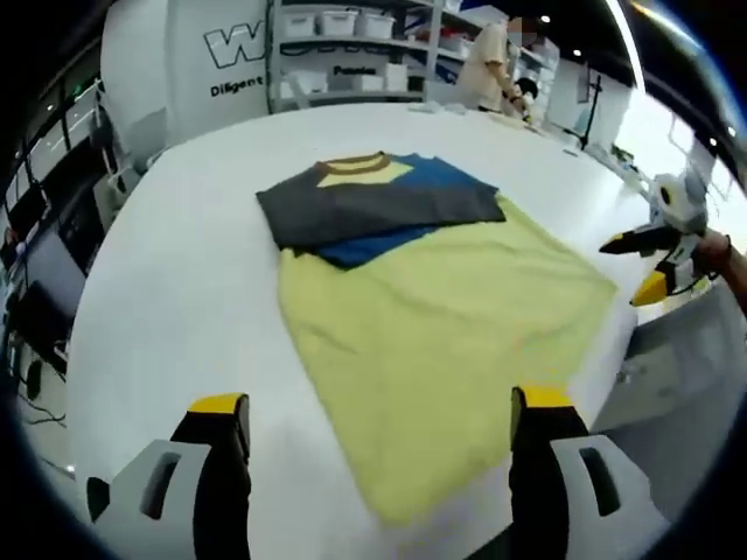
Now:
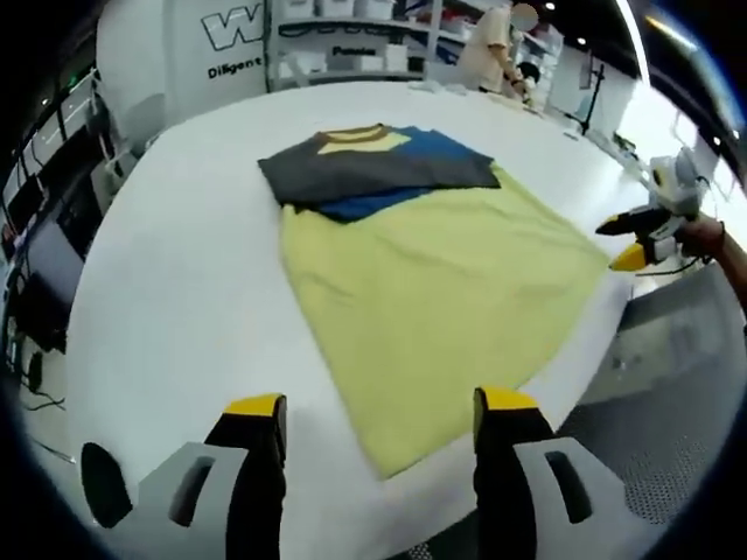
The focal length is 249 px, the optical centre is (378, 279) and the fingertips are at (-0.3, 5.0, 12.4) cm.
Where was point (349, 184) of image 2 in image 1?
[349, 224]
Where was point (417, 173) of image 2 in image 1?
[419, 208]
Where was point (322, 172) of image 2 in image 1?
[321, 209]
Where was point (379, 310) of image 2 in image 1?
[382, 366]
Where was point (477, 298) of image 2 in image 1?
[482, 346]
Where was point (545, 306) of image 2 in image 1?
[551, 347]
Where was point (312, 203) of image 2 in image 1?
[311, 246]
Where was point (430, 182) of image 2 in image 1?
[433, 219]
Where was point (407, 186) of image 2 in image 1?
[410, 224]
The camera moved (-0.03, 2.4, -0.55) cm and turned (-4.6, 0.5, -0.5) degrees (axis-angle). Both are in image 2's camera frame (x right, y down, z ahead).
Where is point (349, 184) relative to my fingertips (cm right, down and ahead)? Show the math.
Same point in image 1: (349, 224)
Lens distortion: too large to triangulate
Depth ≈ 25.2 cm
Right of the camera ≈ -3.1 cm
Down from the camera ≈ -10.2 cm
Offset = (right, down, depth) − fingertips = (-3.1, -10.2, 25.2) − (-0.3, 5.0, 12.4) = (-2.8, -15.2, 12.8) cm
Between the fingers? no
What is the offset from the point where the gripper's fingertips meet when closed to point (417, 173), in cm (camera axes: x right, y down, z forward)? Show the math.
Same point in image 1: (419, 208)
Lens distortion: too large to triangulate
Depth ≈ 28.4 cm
Right of the camera ≈ 4.7 cm
Down from the camera ≈ -13.1 cm
Offset = (right, down, depth) − fingertips = (4.7, -13.1, 28.4) − (-0.3, 5.0, 12.4) = (5.0, -18.1, 16.0) cm
Between the fingers? no
